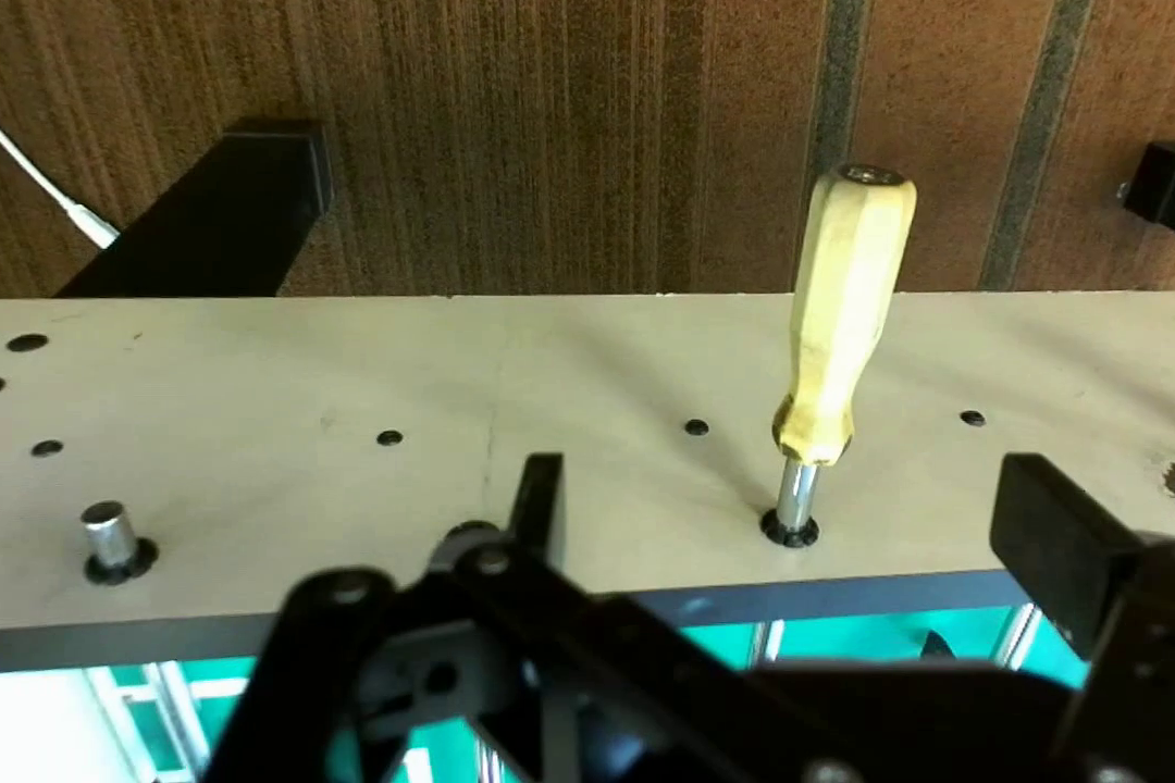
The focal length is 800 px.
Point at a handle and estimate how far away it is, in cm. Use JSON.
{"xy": [865, 197], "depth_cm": 27.3}
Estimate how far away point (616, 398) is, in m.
0.46
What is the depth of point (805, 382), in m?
0.32
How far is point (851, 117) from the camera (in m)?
1.10
